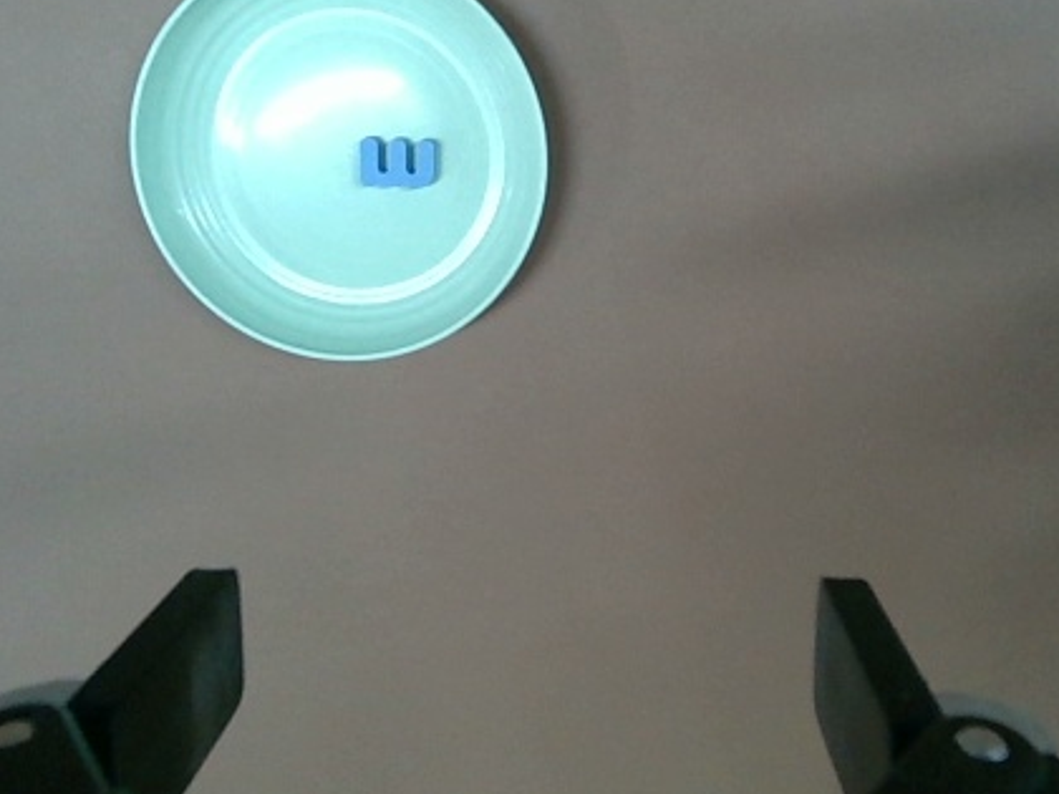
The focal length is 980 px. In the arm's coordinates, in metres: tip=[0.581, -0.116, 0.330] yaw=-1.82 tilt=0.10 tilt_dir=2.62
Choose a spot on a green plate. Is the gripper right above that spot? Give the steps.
Green plate: at (339, 152)
Going straight down, the gripper lands at: (590, 258)
Error right in the image: about -0.123 m
Error up in the image: about 0.056 m
Image right, in the arm's axes = (cos(yaw), sin(yaw)) = (cos(-1.82), sin(-1.82)) = (-0.247, -0.969)
Image up, in the arm's axes = (-sin(yaw), cos(yaw)) = (0.969, -0.247)
Move = error right * image right + error up * image up = -0.123 * (-0.247, -0.969) + 0.056 * (0.969, -0.247) = (0.085, 0.105) m
Goal = tip + move = (0.581, -0.116) + (0.085, 0.105) = (0.666, -0.011) m
Length of the move = sqrt(0.085^2 + 0.105^2) = 0.135 m
Lined up (within 0.02 m)? 0.135 >= 0.02, so no
